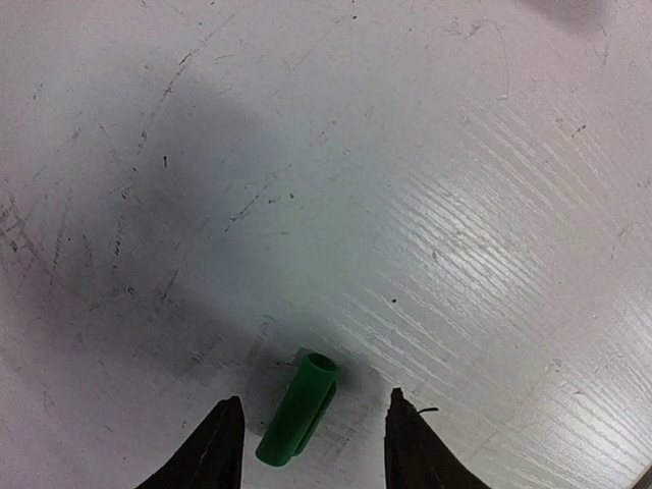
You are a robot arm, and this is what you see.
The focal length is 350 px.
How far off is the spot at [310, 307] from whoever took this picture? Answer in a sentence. The spot at [310, 307] appears at a camera distance of 10 cm.
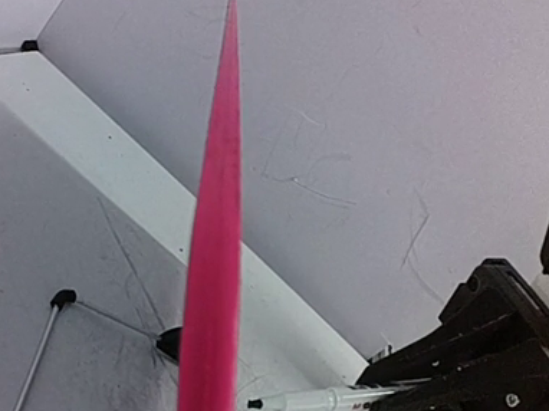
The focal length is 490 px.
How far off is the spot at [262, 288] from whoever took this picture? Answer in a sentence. The spot at [262, 288] appears at a camera distance of 66 cm.
